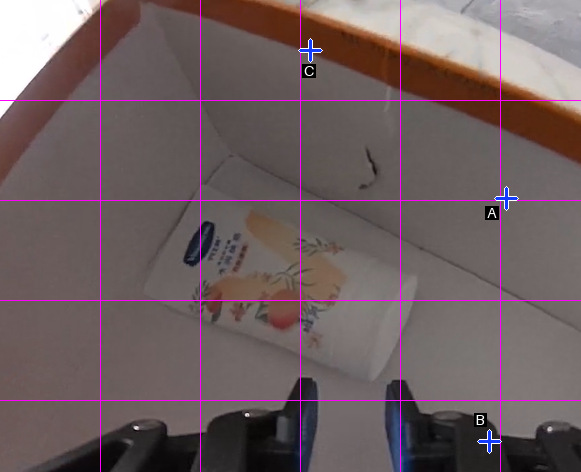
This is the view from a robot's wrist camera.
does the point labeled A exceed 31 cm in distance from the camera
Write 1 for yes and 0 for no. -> 0
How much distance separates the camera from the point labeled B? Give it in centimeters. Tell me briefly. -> In this image, the depth of the point labeled B is roughly 7.7 cm.
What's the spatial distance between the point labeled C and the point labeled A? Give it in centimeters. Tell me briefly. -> distance from the point labeled C to the point labeled A is roughly 7.4 cm
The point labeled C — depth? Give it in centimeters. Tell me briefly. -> From the viewpoint of this photo, the point labeled C is 14.0 cm away.
